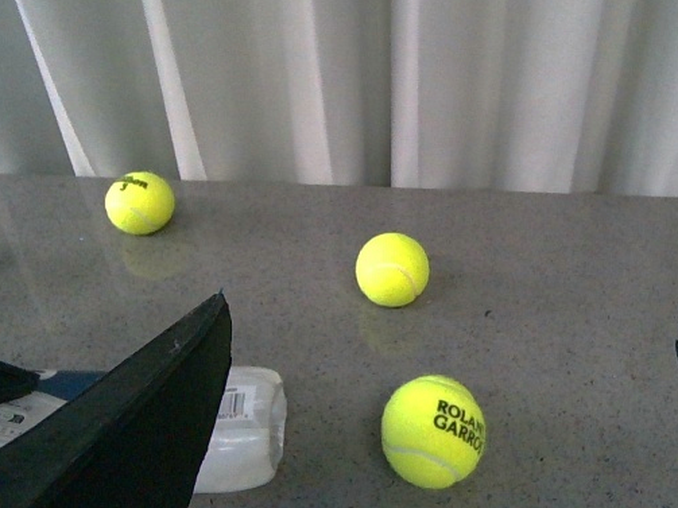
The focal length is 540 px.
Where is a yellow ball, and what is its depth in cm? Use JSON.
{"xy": [433, 422], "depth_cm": 32.7}
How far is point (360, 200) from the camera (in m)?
0.673
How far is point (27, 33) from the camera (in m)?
0.625
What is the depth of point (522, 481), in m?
0.357
